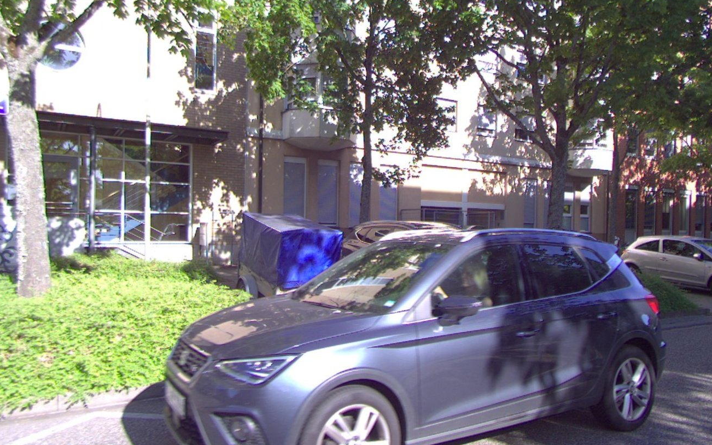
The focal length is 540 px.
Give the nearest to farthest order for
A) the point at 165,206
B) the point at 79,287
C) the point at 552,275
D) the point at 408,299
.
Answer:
1. the point at 408,299
2. the point at 552,275
3. the point at 79,287
4. the point at 165,206

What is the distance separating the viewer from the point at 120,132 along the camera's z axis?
1646cm

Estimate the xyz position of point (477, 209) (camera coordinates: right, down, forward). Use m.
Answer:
(5.91, -0.59, 26.38)

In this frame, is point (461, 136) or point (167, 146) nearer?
point (167, 146)

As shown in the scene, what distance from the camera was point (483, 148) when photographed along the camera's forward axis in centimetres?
2435

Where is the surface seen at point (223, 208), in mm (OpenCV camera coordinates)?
(-4452, -470, 17957)

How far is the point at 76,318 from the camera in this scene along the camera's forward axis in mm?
5261

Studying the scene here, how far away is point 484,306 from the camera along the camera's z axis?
361 cm

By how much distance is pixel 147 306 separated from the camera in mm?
5860

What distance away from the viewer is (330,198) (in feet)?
66.8

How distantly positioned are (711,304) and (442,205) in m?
10.6

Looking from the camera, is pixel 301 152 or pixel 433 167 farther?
pixel 433 167

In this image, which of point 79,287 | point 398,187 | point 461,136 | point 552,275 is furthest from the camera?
point 461,136

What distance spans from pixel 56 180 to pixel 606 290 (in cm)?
2013

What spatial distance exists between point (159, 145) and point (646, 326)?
1850cm

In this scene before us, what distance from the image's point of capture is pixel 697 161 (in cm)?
3051

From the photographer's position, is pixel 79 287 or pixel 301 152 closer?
pixel 79 287

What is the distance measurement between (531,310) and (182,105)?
1578cm

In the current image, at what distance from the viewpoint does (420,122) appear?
52.6 ft

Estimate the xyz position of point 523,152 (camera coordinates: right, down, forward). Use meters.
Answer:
(7.89, -3.17, 25.72)

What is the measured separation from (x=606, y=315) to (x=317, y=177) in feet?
53.9

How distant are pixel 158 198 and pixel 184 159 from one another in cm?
148

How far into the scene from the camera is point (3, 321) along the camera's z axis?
16.2 feet
